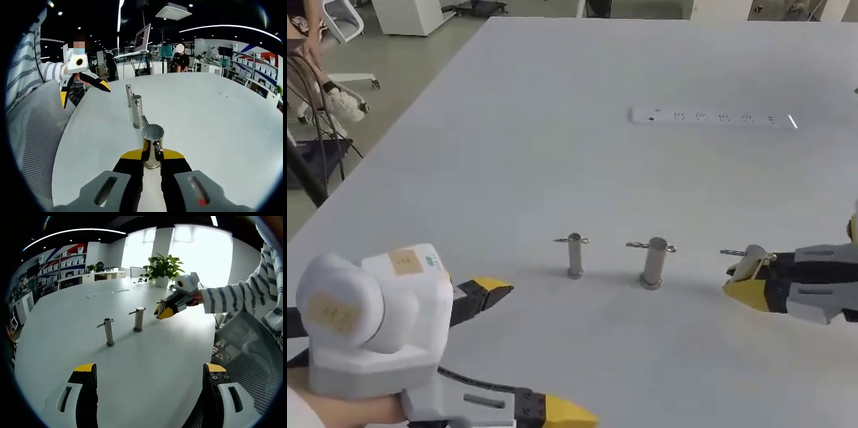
**Next, the distance between the spot at (140,122) and the spot at (162,80). Use m. Reply in plain English.**
I get 0.368 metres.

**If I drew a straight line from the spot at (167,121) to the tabletop seen at (221,146), how long would it be, in m? Reply in plain English.**
Just about 0.126 metres.

**depth from camera for the tabletop seen at (221,146)
Use m. Reply in plain English.**
0.122 metres or so.

**How far away does the spot at (140,122) sit from the point where this was shot, in m? Reply in plain English.**
Close to 0.179 metres.

**Estimate how far from the lens the spot at (167,121) is. Use m. Reply in plain English.**
Around 0.199 metres.

